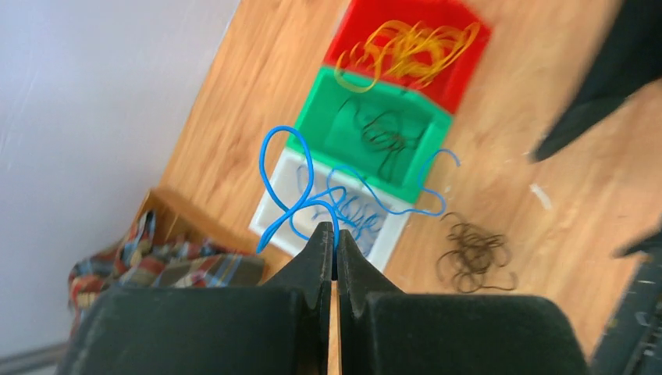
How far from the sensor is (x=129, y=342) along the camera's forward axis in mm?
31

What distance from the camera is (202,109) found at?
2.064 ft

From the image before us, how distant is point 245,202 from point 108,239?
0.900 ft

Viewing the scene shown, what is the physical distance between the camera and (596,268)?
36.8cm

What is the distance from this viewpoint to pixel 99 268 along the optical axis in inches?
20.46

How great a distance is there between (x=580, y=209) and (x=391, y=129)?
248 millimetres

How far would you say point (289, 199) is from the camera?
492mm

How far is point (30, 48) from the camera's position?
0.418 m

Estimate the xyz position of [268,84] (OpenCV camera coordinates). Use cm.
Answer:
(-11.8, -18.2, 57.9)

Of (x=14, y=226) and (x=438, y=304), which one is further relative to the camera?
(x=14, y=226)

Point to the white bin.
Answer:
(269, 222)

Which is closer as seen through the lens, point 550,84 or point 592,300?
point 592,300

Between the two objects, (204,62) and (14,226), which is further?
(204,62)

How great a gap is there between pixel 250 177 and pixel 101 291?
0.858 ft

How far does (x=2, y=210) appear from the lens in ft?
1.514

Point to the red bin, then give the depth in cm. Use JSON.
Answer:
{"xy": [455, 80], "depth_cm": 41.3}

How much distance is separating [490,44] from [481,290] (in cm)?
31.8

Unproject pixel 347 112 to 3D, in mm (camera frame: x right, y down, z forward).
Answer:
(15, -118, 506)

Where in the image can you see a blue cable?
(286, 141)

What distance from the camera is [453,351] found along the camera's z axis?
31 mm
